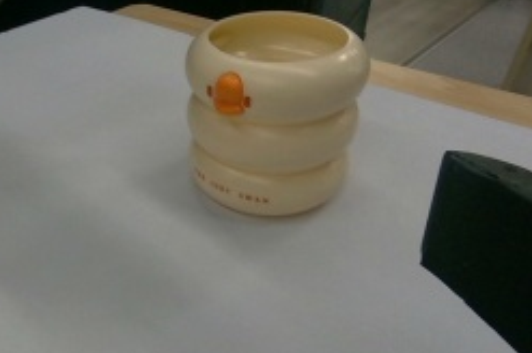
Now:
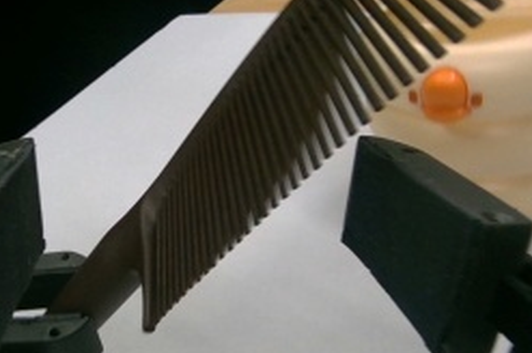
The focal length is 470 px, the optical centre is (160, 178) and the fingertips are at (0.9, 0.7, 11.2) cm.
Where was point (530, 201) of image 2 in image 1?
[283, 196]
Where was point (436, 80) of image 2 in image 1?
[225, 80]
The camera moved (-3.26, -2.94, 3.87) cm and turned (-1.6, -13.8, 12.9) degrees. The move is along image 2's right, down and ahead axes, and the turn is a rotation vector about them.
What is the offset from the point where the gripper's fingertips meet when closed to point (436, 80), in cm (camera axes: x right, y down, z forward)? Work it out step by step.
Same point in image 1: (225, 80)
Lens distortion: small
Without the rotation = (225, 80) rotated by (1.6, 13.8, -12.9) degrees = (319, 34)
Parallax in x = 319 - 436 = -117 px
Pixels from centre = 319 - 160 = 159 px
Depth = (focal length · move right - pixels from centre · move ahead) / parallax = (470 · (-3.26) - 159 · 3.87) / (-117) = (-1532.2 - 615.33) / (-117) = -2147.53 / (-117) = 18.4 cm
Right of the camera = (x - centre x) · depth / focal length = (436 - 160) · 18.4 / 470 = 10.8 cm
Down from the camera = (y - centre y) · depth / focal length = (80 - 178) · 18.4 / 470 = -3.8 cm
Offset = (right, down, depth) - fingertips = (10.8, -3.8, 18.4) - (0.9, 0.7, 11.2) = (9.9, -4.5, 7.2) cm
Between the fingers? no
